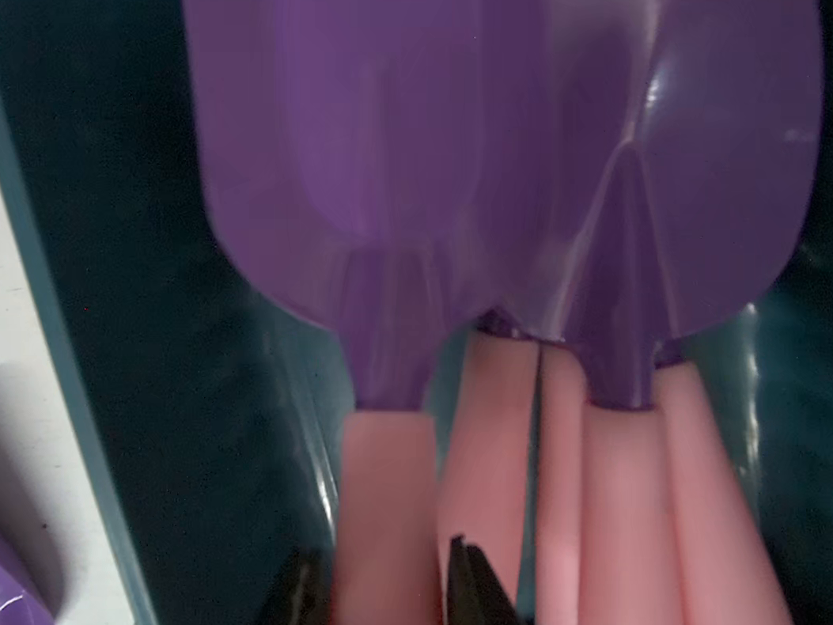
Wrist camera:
What is the distance that the fingertips are from the purple-bladed shovel at column 684, row 8 (mm)? Answer in JSON. Answer: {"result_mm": 111}
